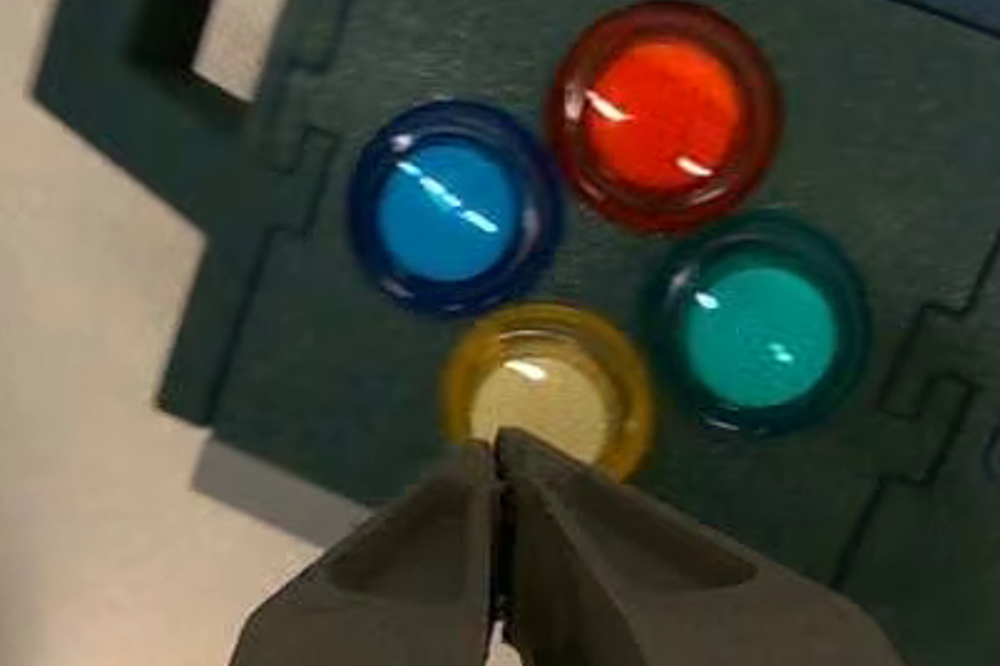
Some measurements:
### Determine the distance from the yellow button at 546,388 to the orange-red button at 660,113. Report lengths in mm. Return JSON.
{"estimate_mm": 43}

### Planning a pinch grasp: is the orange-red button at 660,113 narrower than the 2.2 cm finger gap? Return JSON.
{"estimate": false}

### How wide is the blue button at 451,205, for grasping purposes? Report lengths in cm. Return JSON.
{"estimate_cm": 3}

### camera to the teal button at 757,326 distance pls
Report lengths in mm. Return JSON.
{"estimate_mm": 147}

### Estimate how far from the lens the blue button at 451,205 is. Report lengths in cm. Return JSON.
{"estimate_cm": 15}

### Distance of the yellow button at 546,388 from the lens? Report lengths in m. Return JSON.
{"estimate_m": 0.16}

